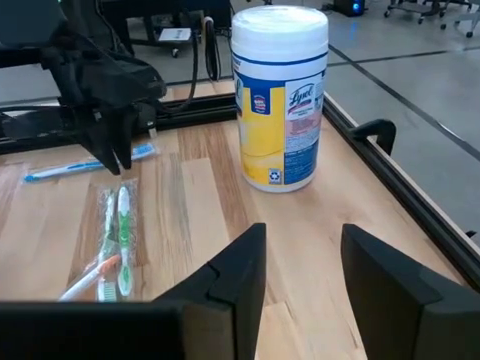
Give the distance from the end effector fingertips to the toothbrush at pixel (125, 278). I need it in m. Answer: 0.292
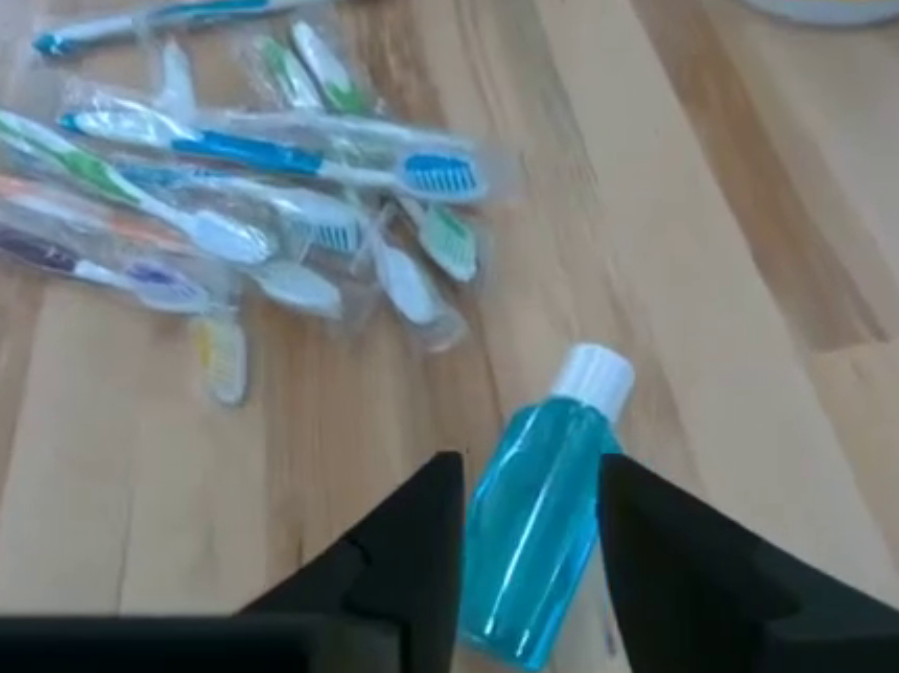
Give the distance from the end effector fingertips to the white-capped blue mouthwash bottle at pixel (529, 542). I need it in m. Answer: 0.067
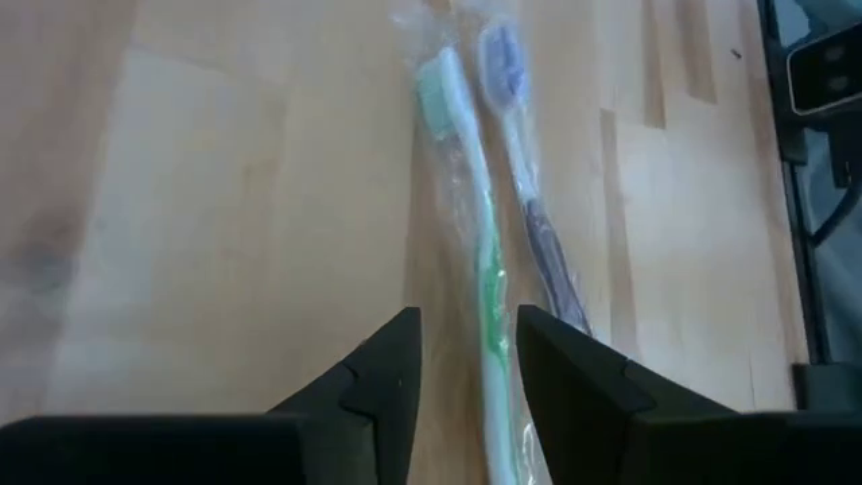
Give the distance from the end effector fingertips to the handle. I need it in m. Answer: 0.069
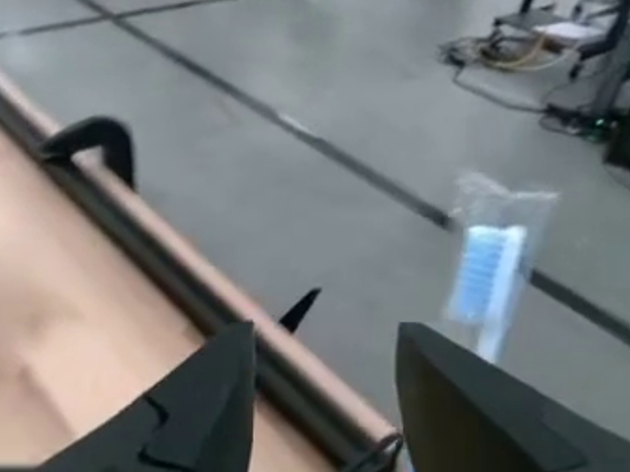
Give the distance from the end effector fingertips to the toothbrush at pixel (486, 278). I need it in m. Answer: 0.084
